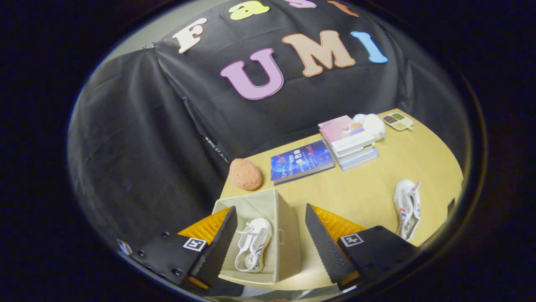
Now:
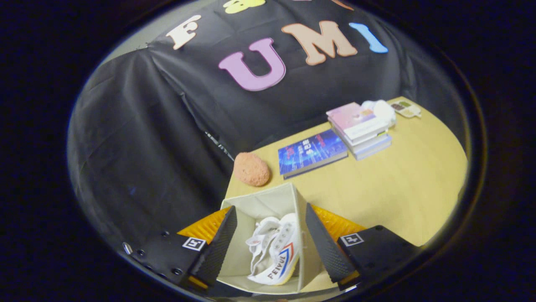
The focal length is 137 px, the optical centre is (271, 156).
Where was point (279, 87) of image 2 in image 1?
[276, 98]
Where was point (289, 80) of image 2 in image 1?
[286, 91]
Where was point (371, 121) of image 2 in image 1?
[359, 134]
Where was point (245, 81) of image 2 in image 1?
[244, 90]
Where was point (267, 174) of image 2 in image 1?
[259, 179]
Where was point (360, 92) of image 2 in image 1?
[354, 104]
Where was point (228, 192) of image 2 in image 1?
[222, 194]
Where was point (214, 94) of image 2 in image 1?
[214, 100]
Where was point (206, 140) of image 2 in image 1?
[204, 144]
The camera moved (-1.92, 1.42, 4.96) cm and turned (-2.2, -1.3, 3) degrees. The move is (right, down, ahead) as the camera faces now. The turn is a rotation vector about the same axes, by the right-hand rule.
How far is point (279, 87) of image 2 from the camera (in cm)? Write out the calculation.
Same point in image 1: (276, 98)
Lens distortion: too large to triangulate
Depth ≈ 65.2 cm
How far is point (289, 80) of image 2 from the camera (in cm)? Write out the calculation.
Same point in image 1: (286, 91)
Lens distortion: too large to triangulate
Depth ≈ 61.9 cm
